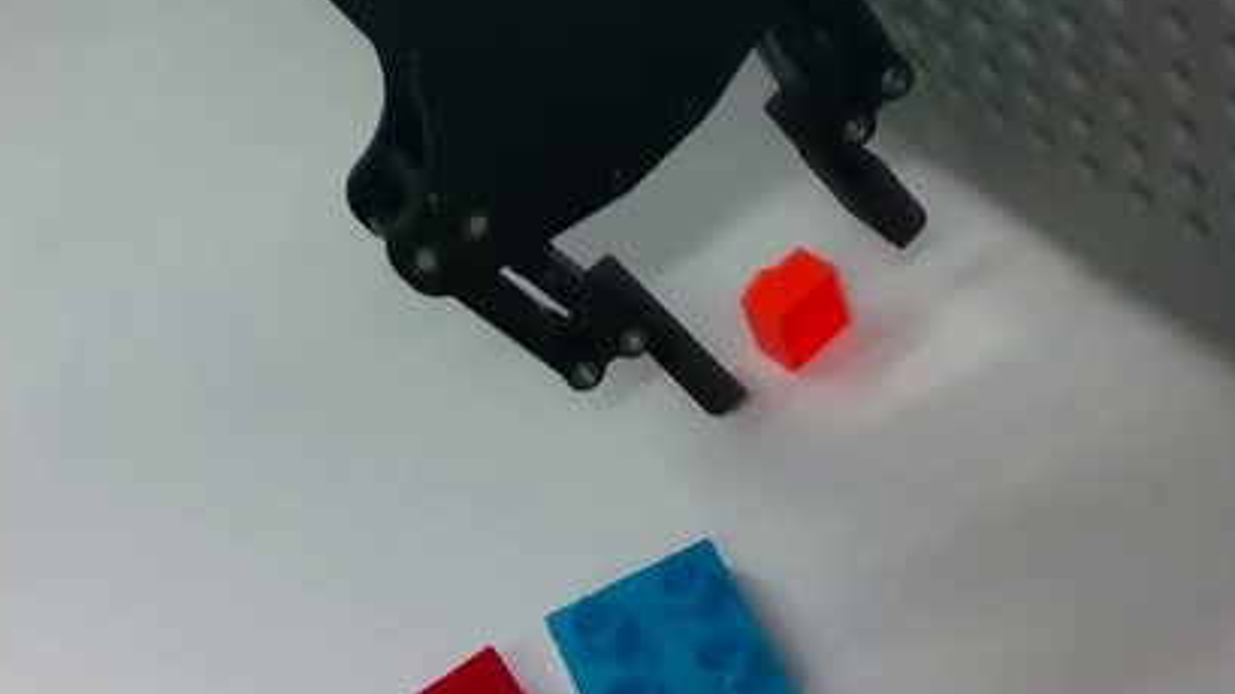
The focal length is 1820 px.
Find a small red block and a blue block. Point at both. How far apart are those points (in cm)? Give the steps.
Small red block: at (795, 303), depth ≈ 33.0 cm
Blue block: at (674, 665), depth ≈ 29.7 cm
Gap across the image ≈ 6.4 cm
Depth gap = 33.0 − 29.7 = 3.3 cm
Straight-line distance = √(gap across the image² + depth gap²) = √(6.4² + 3.3²) = 7.2 cm
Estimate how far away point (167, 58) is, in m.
0.485
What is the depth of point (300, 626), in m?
0.342
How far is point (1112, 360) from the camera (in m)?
0.315
